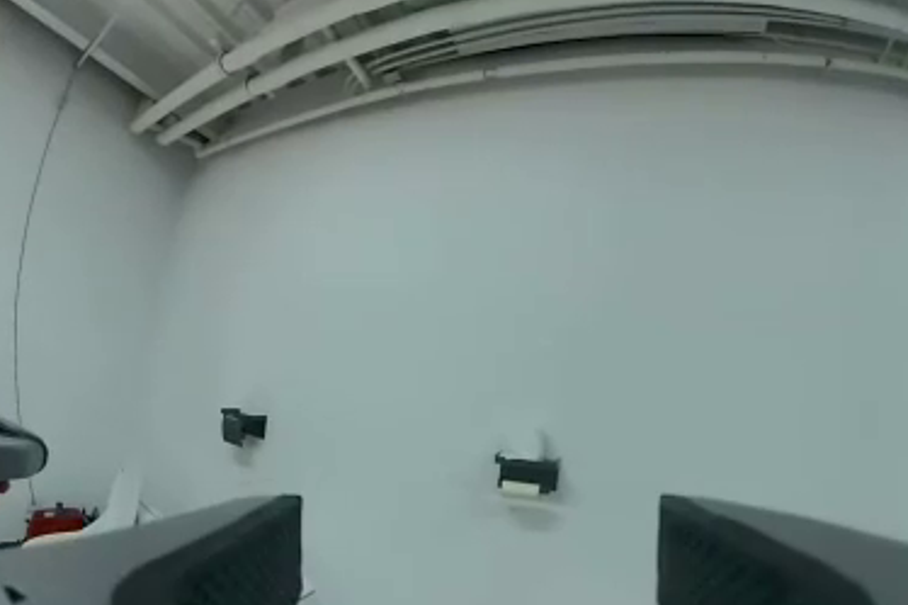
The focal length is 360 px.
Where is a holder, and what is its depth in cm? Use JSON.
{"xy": [530, 475], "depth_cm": 91.8}
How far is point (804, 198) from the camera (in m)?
0.858
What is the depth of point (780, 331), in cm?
82.2
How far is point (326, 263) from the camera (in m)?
1.391
